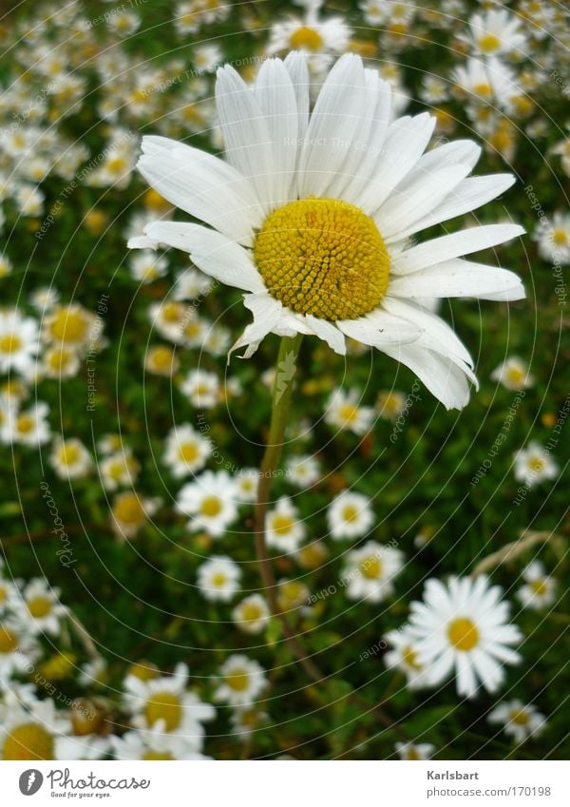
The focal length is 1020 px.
What's the grasp width for the yellow disc floret at (323, 259), in cm? Reply in plain English. I'd say 1.5cm.
Would you mind estimating how wide the daisy petal at (332, 127) is, in cm? Reply in plain English. About 0.6cm, judging by the image.
The daisy petal at (332, 127) — real length, in cm? Reply in plain English. I'd guess 1.6cm.
